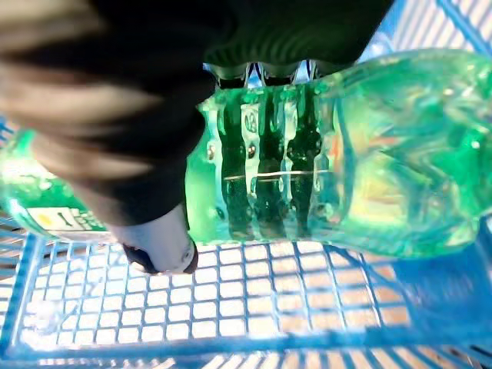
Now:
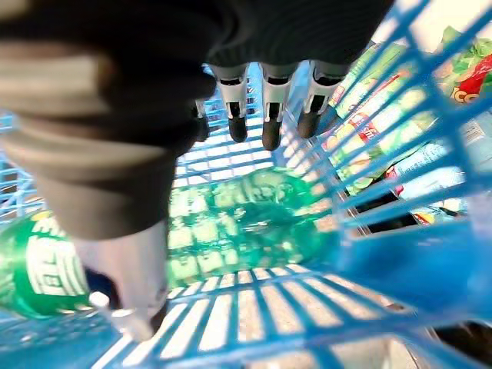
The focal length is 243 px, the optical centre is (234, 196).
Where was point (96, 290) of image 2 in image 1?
moved
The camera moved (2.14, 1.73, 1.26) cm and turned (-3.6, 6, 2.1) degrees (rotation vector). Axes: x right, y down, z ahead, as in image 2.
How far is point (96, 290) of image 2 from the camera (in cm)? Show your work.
Match in image 1: it moved, so can't triangulate
Depth by eye ~ 7.4 cm
